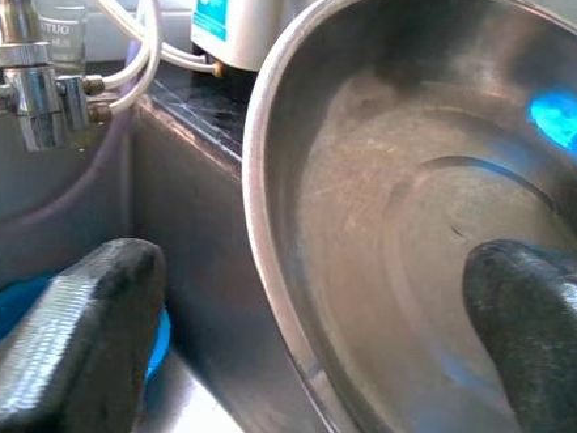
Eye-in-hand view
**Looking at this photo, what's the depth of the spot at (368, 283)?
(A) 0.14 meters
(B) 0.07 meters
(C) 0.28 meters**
(A)

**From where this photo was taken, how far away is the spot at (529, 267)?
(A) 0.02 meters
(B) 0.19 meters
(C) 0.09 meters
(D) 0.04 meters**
(C)

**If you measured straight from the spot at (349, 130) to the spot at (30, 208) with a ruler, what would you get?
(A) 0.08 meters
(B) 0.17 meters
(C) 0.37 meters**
(C)

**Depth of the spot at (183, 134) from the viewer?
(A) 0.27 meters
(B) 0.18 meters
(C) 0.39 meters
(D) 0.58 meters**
(C)

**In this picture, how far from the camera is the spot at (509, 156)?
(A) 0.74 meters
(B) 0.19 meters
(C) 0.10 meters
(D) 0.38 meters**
(B)

